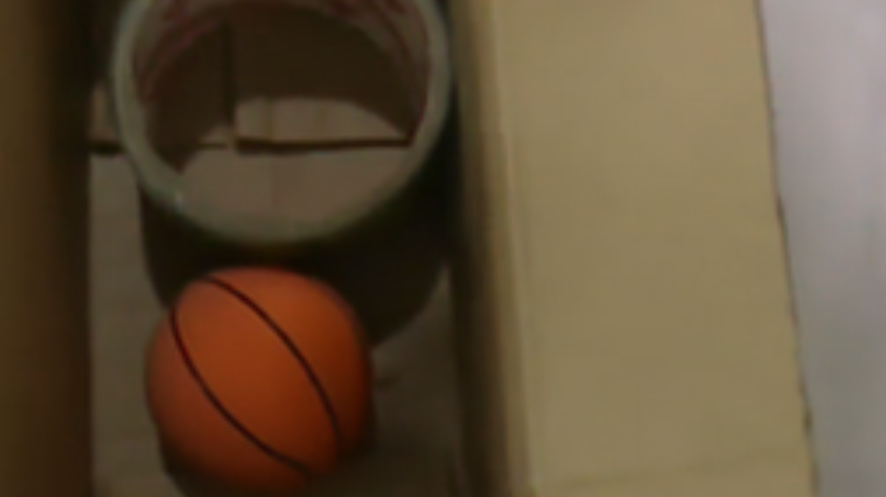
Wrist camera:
Query: Find the true width of the small orange ball at (x=257, y=355). Answer in cm. Just the number.
Result: 5.7
Query: Please report the distance between the lens and the small orange ball at (x=257, y=355). Answer in cm. Just the number.
Result: 39.4
